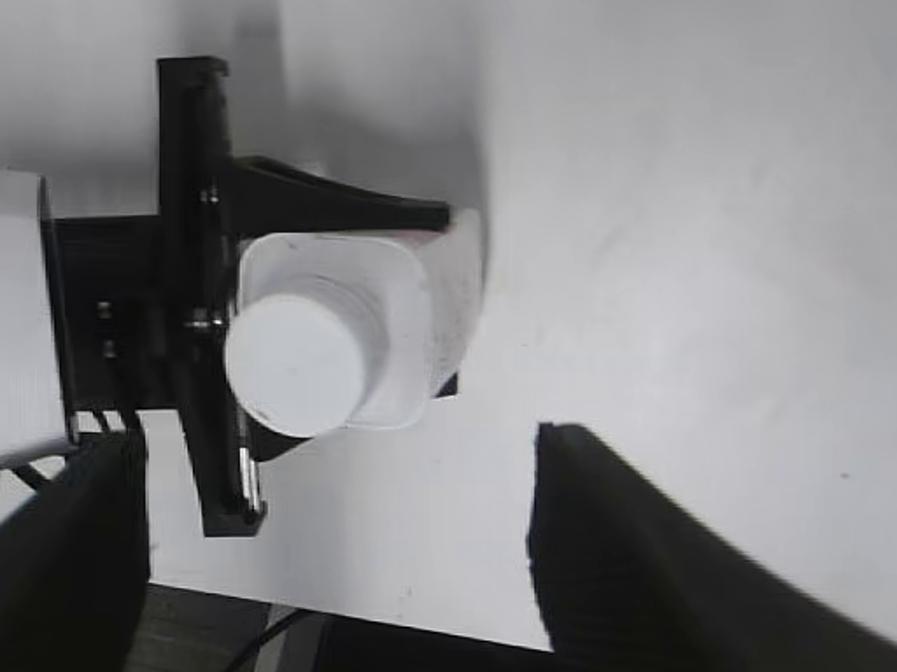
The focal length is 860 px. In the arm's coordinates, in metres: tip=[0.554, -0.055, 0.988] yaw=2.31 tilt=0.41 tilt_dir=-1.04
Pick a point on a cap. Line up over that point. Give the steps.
Cap: at (296, 359)
Where the gripper would land: (560, 201)
Offset right in the image ~ -0.044 m
Offset up in the image ~ -0.017 m
Image right, in the arm's axes = (cos(yaw), sin(yaw)) = (cos(2.31), sin(2.31)) = (-0.674, 0.739)
Image up, in the arm's axes = (-sin(yaw), cos(yaw)) = (-0.739, -0.674)
Move = offset right * image right + offset up * image up = -0.044 * (-0.674, 0.739) + (-0.017) * (-0.739, -0.674) = (0.042, -0.021) m
Target = tip + move = (0.554, -0.055) + (0.042, -0.021) = (0.596, -0.076) m
Length of the move = sqrt(0.042**2 + (-0.021)**2) = 0.047 m
Lined up to begin with (within 0.02 m)? 0.047 >= 0.02, so no
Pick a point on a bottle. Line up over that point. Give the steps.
Bottle: at (417, 300)
Where the gripper would land: (560, 201)
Offset right in the image ~ -0.023 m
Offset up in the image ~ -0.009 m
Image right, in the arm's axes = (cos(yaw), sin(yaw)) = (cos(2.31), sin(2.31)) = (-0.674, 0.739)
Image up, in the arm's axes = (-sin(yaw), cos(yaw)) = (-0.739, -0.674)
Move = offset right * image right + offset up * image up = -0.023 * (-0.674, 0.739) + (-0.009) * (-0.739, -0.674) = (0.022, -0.011) m
Target = tip + move = (0.554, -0.055) + (0.022, -0.011) = (0.576, -0.066) m
Length of the move = sqrt(0.022**2 + (-0.011)**2) = 0.025 m
Lined up to begin with (within 0.02 m)? 0.025 >= 0.02, so no
